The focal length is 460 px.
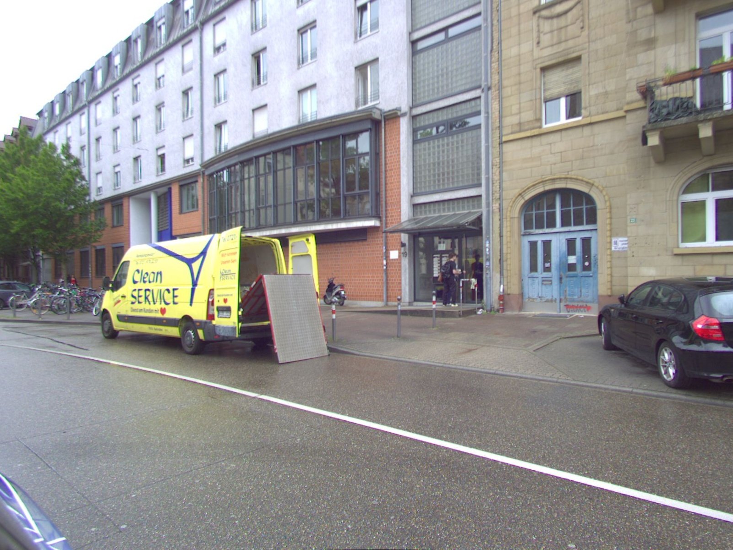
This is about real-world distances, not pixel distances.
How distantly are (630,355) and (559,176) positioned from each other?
6.72 metres

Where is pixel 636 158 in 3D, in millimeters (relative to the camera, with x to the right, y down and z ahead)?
(6971, -2911, 11567)

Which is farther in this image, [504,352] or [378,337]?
[378,337]

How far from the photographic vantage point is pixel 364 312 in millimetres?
15762

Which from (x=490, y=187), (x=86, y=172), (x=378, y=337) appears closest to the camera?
(x=378, y=337)

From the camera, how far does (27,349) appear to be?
10.6m

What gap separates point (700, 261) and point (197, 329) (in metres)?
11.6

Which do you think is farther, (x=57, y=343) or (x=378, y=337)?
(x=57, y=343)

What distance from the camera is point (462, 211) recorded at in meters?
15.8

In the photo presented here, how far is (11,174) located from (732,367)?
44.4m

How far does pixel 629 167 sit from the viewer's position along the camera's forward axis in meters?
11.7

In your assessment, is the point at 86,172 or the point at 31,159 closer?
the point at 31,159

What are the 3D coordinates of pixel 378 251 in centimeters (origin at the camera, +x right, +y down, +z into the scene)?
(47, -89, 1789)

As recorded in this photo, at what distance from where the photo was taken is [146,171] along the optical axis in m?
31.7

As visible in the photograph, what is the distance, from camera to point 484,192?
583 inches

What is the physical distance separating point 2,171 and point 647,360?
43.0 meters

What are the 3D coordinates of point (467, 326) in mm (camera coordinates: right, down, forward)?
(2658, 1301, 11845)

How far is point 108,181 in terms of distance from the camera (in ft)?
119

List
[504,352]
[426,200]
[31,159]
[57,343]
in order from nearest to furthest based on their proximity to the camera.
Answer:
1. [504,352]
2. [57,343]
3. [426,200]
4. [31,159]

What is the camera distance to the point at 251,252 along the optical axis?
36.5ft

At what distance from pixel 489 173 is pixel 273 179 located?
10227 mm

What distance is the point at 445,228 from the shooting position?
14185 mm

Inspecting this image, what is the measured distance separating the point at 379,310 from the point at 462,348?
731cm
